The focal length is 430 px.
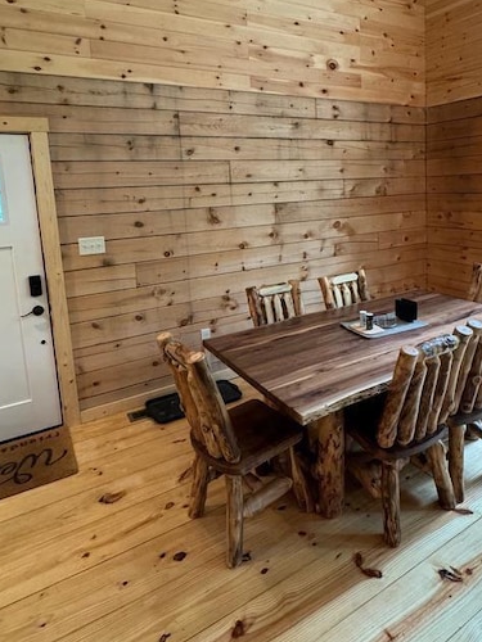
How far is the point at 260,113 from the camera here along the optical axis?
3321 mm

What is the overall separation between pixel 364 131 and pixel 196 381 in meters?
3.20

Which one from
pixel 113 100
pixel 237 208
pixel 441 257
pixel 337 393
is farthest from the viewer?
pixel 441 257

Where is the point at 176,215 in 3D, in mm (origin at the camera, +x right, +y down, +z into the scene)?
(-470, -832, 3265)

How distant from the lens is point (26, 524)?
249 centimetres

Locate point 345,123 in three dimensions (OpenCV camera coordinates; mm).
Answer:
(980, -1866, 3696)

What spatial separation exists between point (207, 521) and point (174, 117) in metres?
2.58

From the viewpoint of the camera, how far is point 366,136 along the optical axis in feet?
12.5

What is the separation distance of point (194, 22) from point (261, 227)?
5.40 ft

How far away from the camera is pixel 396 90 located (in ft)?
12.5

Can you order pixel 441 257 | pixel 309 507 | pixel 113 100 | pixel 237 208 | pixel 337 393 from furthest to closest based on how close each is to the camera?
pixel 441 257 → pixel 237 208 → pixel 113 100 → pixel 309 507 → pixel 337 393

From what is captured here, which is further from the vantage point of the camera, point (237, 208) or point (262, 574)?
point (237, 208)

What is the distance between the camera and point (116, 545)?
228 cm

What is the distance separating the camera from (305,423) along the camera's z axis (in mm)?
1629

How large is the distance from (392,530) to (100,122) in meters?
2.91

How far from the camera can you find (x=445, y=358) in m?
1.71

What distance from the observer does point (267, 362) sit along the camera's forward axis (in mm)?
2144

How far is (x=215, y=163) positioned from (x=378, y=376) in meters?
2.20

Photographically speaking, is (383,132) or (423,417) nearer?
(423,417)

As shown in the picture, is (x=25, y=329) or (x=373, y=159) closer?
(x=25, y=329)

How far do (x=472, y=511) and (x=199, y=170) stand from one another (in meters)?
2.76

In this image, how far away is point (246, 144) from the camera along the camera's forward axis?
333cm

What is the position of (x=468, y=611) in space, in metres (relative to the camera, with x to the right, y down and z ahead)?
(0.86, 1.05, 1.71)
